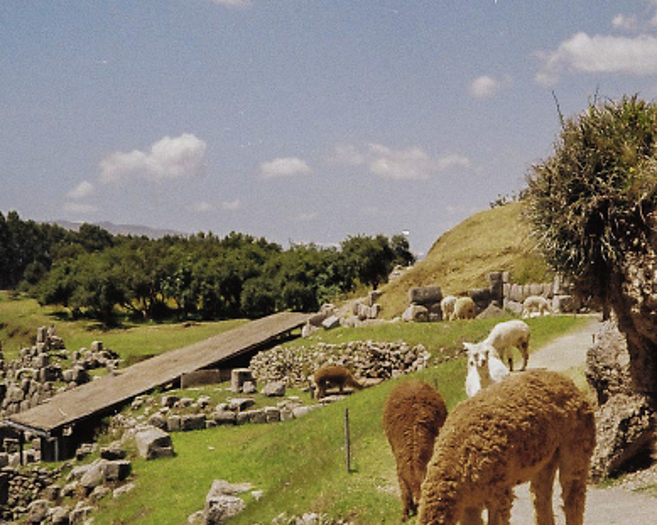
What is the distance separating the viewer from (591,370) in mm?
22304

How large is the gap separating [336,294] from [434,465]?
58748 millimetres

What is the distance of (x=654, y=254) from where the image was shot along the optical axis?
19880mm

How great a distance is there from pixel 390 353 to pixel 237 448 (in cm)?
817

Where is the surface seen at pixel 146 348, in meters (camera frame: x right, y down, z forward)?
(-10.45, 4.91, 61.99)

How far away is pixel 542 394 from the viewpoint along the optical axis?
11591 millimetres

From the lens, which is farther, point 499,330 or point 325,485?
point 499,330

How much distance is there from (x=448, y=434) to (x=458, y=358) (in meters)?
22.6

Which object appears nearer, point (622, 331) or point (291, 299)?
point (622, 331)

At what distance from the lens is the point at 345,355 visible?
38590 millimetres

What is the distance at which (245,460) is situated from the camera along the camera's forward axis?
29.2 meters

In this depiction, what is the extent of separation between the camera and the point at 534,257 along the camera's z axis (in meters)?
50.4

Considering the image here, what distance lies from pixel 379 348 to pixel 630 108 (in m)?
18.6

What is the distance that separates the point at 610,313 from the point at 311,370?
1848 centimetres

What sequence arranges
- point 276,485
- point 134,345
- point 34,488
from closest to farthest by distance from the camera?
1. point 276,485
2. point 34,488
3. point 134,345

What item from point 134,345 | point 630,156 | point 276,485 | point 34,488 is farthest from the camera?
point 134,345

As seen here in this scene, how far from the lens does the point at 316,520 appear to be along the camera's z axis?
18992 millimetres

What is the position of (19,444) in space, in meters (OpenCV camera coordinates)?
(-11.97, 7.04, 42.23)

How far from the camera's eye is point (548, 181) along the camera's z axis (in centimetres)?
2136

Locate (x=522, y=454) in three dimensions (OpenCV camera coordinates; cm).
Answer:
(203, 201, 1135)

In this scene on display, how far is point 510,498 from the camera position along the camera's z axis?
11385mm

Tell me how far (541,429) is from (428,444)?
5947 mm

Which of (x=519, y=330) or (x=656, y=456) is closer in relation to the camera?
(x=656, y=456)
